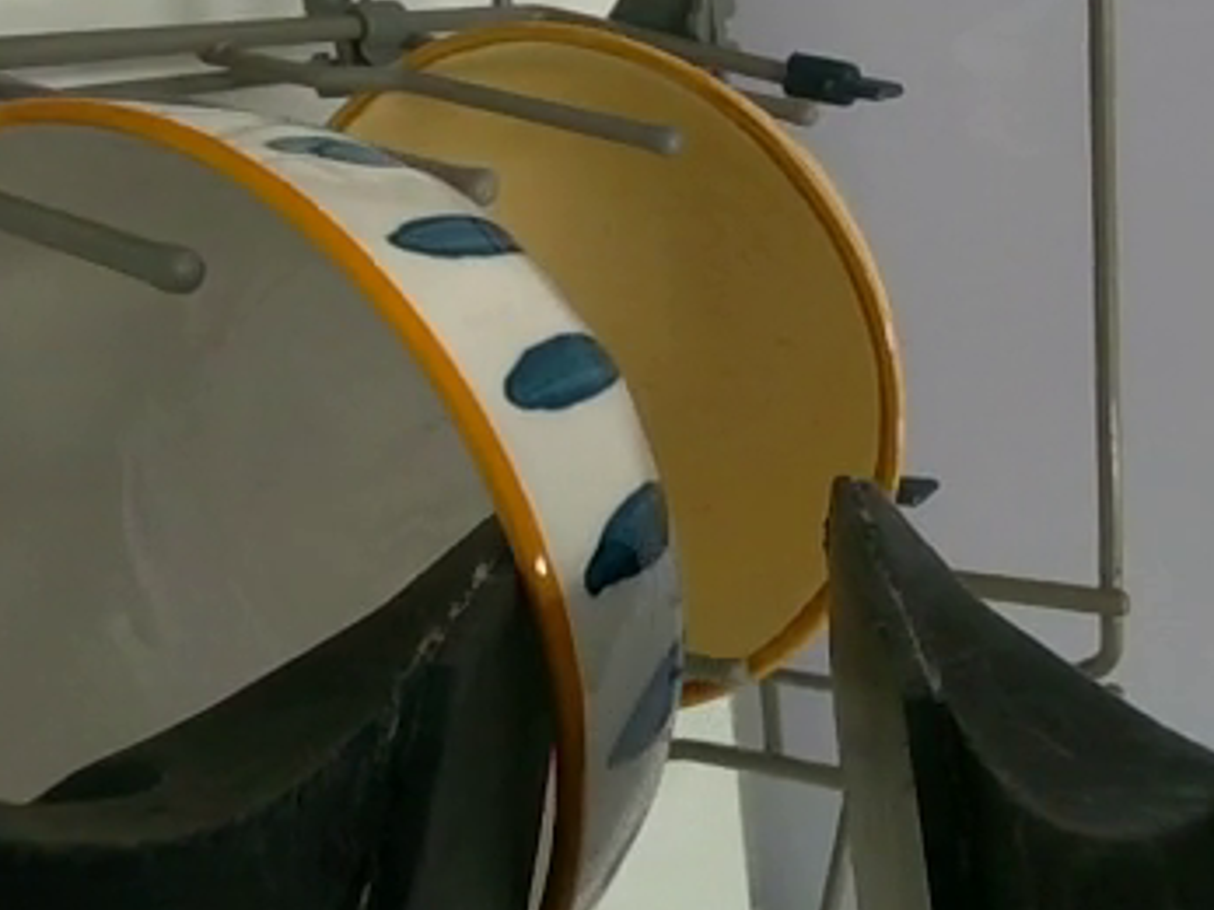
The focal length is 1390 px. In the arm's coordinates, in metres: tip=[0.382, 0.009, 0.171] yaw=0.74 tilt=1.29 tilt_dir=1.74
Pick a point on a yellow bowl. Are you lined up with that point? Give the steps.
Yellow bowl: at (718, 267)
Where the gripper would land if lowered vertically: (373, 503)
Error right in the image ≈ 0.048 m
Error up in the image ≈ 0.032 m
Image right, in the arm's axes = (cos(yaw), sin(yaw)) = (cos(0.74), sin(0.74)) = (0.738, 0.674)
Image up, in the arm's axes = (-sin(yaw), cos(yaw)) = (-0.674, 0.738)
Move = error right · image right + error up · image up = 0.048 · (0.738, 0.674) + 0.032 · (-0.674, 0.738) = (0.014, 0.056) m
Target = tip + move = (0.382, 0.009) + (0.014, 0.056) = (0.396, 0.065) m
Length of the move = √(0.014² + 0.056²) = 0.058 m
Lined up (within 0.02 m)? 0.058 ≥ 0.02, so no
